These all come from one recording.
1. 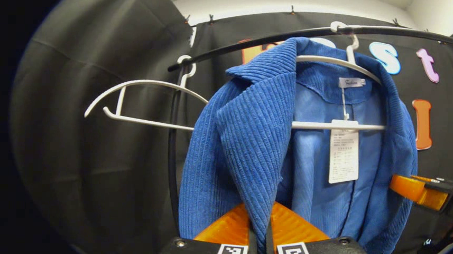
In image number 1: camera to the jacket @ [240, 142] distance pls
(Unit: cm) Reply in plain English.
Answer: 11 cm from the camera.
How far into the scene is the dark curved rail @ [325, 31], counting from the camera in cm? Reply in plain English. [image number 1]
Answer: That's 20 cm.
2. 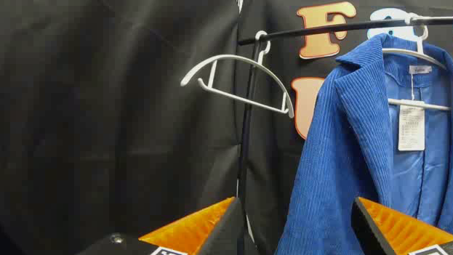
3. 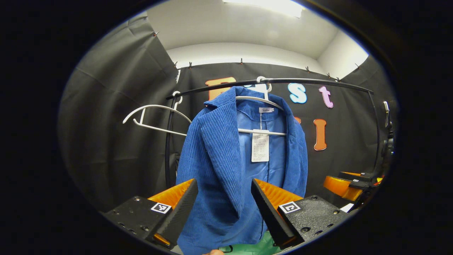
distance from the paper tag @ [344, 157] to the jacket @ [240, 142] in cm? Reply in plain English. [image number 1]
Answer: Somewhere around 16 cm.
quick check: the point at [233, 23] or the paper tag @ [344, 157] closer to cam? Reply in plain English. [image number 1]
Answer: That's the paper tag @ [344, 157].
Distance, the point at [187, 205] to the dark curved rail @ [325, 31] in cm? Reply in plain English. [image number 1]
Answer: About 33 cm.
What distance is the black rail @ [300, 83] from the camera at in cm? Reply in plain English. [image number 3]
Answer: I'd say 28 cm.
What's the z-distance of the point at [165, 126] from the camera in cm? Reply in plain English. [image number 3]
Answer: I'd say 92 cm.
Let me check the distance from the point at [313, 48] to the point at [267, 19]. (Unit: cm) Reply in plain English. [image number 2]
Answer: About 35 cm, straight-line.
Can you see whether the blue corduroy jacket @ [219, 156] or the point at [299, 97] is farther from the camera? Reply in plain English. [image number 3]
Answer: The point at [299, 97] lies farther out.
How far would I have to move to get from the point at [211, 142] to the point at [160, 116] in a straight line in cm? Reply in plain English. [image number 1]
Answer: 76 cm
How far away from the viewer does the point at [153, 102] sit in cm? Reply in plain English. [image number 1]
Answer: 77 cm.
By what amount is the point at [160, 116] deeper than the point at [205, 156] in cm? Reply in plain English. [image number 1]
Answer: About 68 cm.
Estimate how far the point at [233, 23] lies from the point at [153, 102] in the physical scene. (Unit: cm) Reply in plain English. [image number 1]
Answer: Around 82 cm.
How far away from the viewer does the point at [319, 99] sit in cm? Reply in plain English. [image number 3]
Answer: The camera is 84 cm from the point at [319, 99].
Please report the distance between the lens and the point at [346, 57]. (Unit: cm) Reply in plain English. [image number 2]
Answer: Around 25 cm.
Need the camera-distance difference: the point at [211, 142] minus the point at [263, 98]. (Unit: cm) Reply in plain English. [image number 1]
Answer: The point at [211, 142] sits 3 cm further back.
